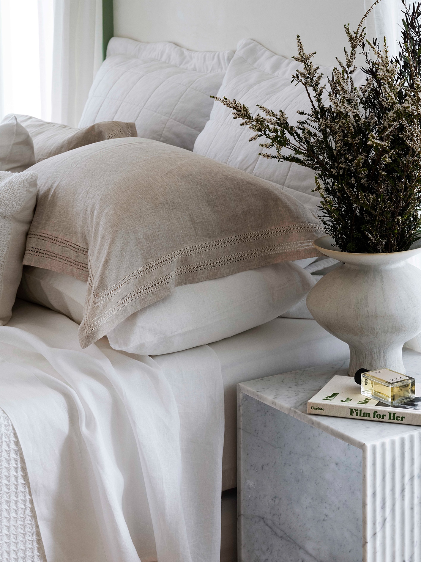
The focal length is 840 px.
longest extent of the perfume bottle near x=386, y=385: 0.1 m
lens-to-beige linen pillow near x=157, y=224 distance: 1.6 m
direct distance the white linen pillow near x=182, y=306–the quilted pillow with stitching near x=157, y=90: 1.2 m
